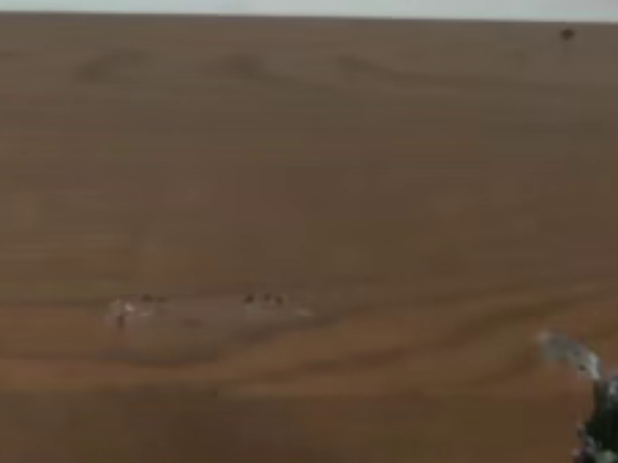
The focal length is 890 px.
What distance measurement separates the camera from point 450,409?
0.345m

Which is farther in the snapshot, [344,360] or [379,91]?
[379,91]

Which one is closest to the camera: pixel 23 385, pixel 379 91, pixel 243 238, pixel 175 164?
pixel 23 385

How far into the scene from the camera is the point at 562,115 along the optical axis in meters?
0.549

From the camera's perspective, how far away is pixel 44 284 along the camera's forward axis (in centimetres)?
36.0

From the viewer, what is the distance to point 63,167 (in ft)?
1.416

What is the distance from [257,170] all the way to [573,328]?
161mm

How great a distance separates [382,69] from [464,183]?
0.427 feet

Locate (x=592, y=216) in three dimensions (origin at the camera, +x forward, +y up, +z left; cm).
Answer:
(46.5, 0.9, -13.3)

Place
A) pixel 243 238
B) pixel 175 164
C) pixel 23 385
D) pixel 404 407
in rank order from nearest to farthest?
pixel 23 385
pixel 404 407
pixel 243 238
pixel 175 164

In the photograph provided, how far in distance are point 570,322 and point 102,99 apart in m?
0.265

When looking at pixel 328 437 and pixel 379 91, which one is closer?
pixel 328 437

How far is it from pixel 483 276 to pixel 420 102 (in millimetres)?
159

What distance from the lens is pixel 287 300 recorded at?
0.376 metres

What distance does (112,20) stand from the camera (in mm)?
580

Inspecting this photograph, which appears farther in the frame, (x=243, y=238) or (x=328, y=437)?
(x=243, y=238)

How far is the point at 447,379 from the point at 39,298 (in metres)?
0.162

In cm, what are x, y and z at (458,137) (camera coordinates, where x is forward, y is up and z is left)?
(51.1, 5.3, -8.0)

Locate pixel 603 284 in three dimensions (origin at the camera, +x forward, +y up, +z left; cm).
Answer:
(42.0, -2.1, -12.4)

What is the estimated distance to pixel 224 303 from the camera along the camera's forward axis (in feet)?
1.213

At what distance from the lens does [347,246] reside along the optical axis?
0.415m

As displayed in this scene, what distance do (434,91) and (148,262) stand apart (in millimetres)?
245

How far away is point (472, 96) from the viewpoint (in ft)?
1.819
